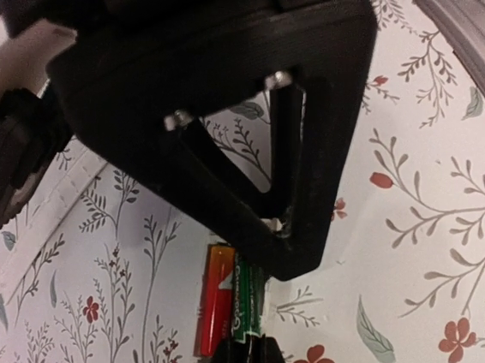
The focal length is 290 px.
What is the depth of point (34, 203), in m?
0.189
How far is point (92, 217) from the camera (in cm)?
16.5
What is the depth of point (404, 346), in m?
0.098
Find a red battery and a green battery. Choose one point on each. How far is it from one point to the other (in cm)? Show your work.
Red battery: pixel (216, 295), depth ≈ 10.4 cm
Green battery: pixel (249, 304), depth ≈ 9.5 cm
Gap in the image plane ≈ 1.2 cm
Depth gap = 10.4 - 9.5 = 0.9 cm
Distance = sqrt(gap in the image plane^2 + depth gap^2) = sqrt(1.2^2 + 0.9^2) = 1.5 cm
